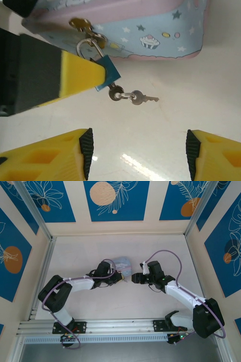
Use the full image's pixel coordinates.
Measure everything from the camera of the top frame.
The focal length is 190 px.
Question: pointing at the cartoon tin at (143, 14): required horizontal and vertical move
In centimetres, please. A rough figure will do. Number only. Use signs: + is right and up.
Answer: (0, 5)

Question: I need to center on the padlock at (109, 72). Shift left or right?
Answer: left

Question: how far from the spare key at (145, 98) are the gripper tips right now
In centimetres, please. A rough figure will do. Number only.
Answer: 13

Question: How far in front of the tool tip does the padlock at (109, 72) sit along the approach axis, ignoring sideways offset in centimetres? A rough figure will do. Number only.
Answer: 8

